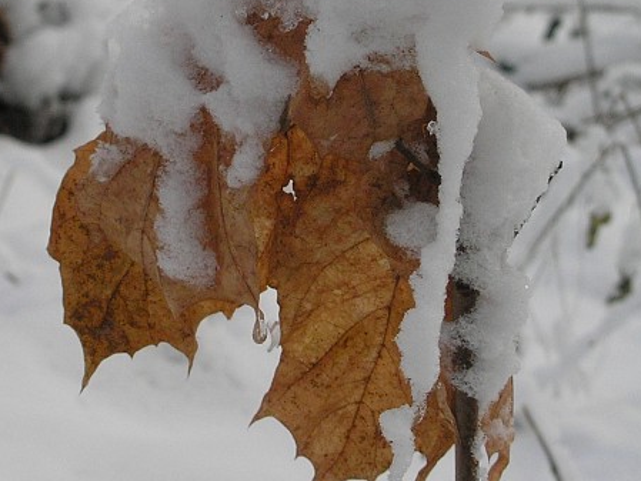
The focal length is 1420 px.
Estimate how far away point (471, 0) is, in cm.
37.9
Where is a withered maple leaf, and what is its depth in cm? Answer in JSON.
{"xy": [286, 256], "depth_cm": 40.2}
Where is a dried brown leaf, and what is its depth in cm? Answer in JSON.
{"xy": [336, 324], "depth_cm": 40.8}
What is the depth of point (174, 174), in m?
0.410
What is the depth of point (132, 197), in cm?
41.1
